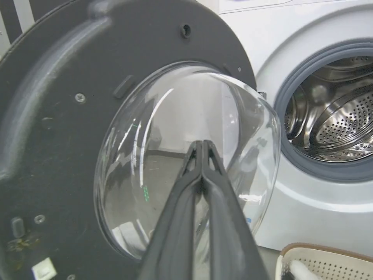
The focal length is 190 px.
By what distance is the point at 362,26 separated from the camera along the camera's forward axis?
1.040 ft

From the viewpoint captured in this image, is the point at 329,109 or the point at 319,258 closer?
the point at 319,258

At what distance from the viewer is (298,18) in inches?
13.81

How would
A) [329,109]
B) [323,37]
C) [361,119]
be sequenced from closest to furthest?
1. [323,37]
2. [361,119]
3. [329,109]

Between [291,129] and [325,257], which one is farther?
[291,129]

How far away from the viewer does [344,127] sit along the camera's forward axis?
644 millimetres

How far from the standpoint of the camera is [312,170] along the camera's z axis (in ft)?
1.548

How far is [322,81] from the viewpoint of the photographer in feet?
2.150

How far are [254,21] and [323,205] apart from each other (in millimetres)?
503

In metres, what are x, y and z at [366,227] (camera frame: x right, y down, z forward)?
(0.479, 0.235, 0.444)

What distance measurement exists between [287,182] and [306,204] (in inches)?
3.14

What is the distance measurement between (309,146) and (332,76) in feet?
0.963

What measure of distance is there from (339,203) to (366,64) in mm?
452

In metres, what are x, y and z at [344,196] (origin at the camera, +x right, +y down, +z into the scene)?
(0.418, 0.151, 0.455)

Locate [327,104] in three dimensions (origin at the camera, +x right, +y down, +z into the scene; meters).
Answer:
(0.548, -0.138, 0.676)

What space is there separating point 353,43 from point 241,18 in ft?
0.783

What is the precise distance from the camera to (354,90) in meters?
0.585

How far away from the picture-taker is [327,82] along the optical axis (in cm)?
64.7

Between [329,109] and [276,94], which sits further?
[329,109]

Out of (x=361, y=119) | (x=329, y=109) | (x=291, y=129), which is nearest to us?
(x=361, y=119)

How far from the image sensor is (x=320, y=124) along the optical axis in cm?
71.9

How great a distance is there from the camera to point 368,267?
0.414 meters

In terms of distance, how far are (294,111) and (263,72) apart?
404 mm
